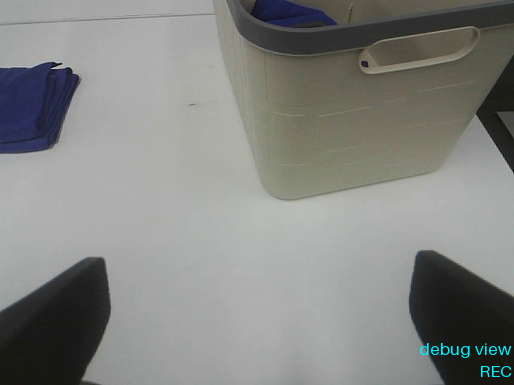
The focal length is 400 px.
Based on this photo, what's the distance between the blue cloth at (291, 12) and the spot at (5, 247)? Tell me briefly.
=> Best guess: 18.8 inches.
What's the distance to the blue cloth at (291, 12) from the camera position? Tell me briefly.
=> It's 23.6 inches away.
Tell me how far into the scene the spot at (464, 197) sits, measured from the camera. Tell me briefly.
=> 17.5 inches, roughly.
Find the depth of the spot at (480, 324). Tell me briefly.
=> About 3.5 inches from the camera.
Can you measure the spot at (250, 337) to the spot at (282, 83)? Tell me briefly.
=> The distance is about 8.5 inches.
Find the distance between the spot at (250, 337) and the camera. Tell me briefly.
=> It's roughly 13.7 inches from the lens.
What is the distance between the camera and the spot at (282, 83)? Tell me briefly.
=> It's 11.8 inches away.
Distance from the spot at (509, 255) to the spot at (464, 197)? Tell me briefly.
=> Roughly 2.9 inches in a straight line.
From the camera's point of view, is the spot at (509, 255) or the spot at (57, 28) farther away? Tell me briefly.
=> It would be the spot at (57, 28).
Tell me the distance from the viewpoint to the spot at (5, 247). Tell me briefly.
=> 16.1 inches.
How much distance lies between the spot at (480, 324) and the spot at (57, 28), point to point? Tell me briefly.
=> My estimate is 29.6 inches.
